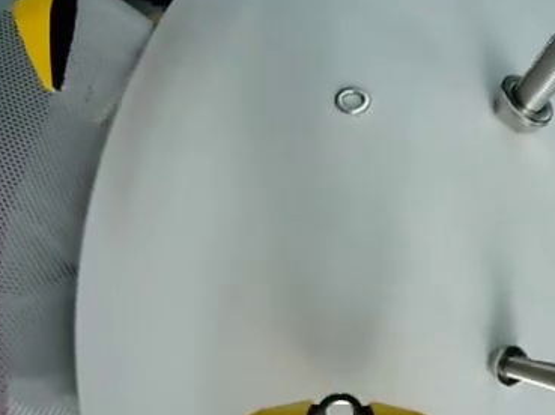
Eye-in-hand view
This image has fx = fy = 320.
Seen from the camera, of the small washer seen at (342, 414) and the small bolt seen at (540, 375) the further one is the small washer.
Pixel (169, 301) sits 15.0 centimeters from the camera.
The image puts pixel (265, 56) at a depth of 19.2 centimeters.
